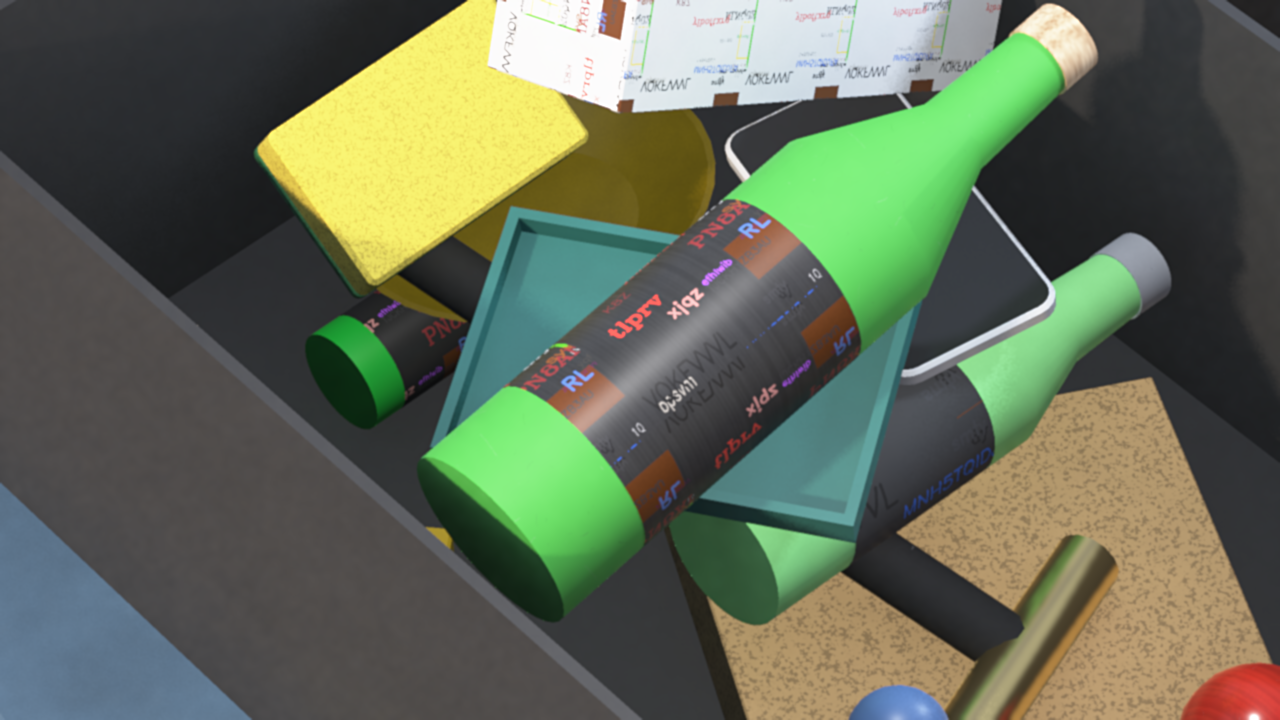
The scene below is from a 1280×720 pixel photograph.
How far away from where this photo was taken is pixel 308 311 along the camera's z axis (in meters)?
1.877

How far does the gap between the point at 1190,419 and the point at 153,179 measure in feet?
1.448

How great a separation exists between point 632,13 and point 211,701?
34.1 centimetres

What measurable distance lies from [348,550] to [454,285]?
0.560ft

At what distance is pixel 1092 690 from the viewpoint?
5.587 ft

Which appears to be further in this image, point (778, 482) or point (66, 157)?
point (66, 157)

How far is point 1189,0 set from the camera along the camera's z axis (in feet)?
5.599

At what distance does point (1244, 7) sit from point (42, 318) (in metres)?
0.713

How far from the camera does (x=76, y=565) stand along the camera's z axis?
179.2cm

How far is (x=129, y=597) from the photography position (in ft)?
5.826

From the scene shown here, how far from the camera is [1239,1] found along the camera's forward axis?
214.7 centimetres

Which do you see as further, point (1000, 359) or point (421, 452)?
point (421, 452)

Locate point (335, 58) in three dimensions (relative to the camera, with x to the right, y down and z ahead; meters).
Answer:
(-0.128, -0.127, 1.864)

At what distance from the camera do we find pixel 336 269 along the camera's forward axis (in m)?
1.701

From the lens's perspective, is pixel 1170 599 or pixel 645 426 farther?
pixel 1170 599

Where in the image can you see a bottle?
(728, 331)

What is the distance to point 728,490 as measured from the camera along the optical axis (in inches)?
64.29

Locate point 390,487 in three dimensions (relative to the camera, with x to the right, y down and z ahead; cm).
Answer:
(-10.2, 5.2, 181.6)
